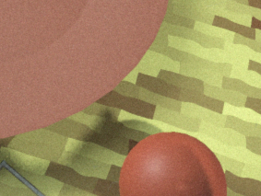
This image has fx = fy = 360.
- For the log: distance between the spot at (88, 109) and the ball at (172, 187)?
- about 3 inches
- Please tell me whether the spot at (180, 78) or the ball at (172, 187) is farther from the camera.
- the spot at (180, 78)
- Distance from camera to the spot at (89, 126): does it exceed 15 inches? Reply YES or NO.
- NO
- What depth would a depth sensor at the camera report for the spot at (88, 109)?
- about 9 inches
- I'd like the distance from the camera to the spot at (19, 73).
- about 9 inches
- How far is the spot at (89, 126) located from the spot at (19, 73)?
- about 2 inches
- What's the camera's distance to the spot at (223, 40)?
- about 11 inches
